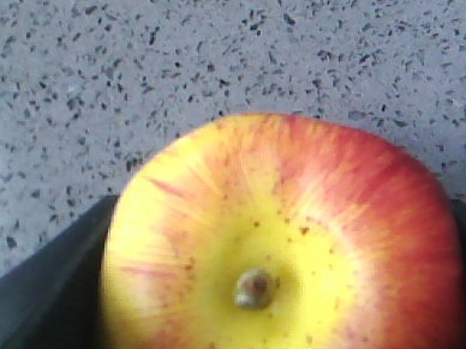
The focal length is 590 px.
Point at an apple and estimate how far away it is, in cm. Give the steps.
Location: (287, 269)
Opposite edges: (103, 257), (460, 257)
Span in pixels = 460 − 103 = 357 px
Real span ≈ 6.0 cm
Distance from the camera = focal length × real span ÷ span in pixels = 590 × 6.0 ÷ 357 = 9.9 cm
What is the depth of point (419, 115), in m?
0.166
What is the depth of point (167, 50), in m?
0.172
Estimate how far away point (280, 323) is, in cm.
9.4
